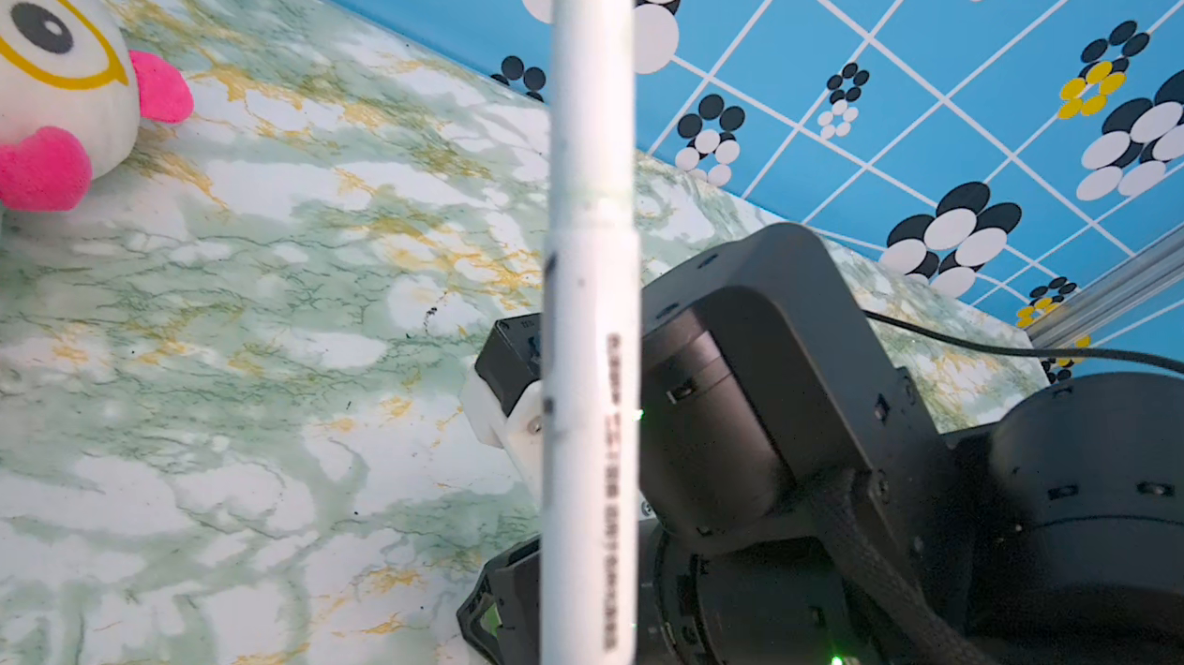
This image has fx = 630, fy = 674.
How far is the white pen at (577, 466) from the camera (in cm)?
6.7
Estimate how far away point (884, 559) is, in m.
0.14
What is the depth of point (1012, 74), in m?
0.59
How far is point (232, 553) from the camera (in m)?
0.28
